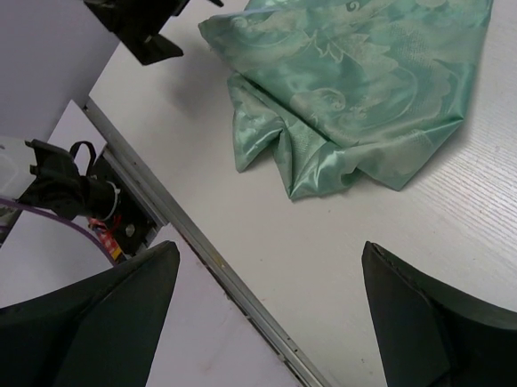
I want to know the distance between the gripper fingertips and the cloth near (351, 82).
The cloth near (351, 82) is 12.3 inches away.
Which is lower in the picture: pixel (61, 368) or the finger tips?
In the picture, pixel (61, 368) appears lower than the finger tips.
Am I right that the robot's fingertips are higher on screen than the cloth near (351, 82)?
No.
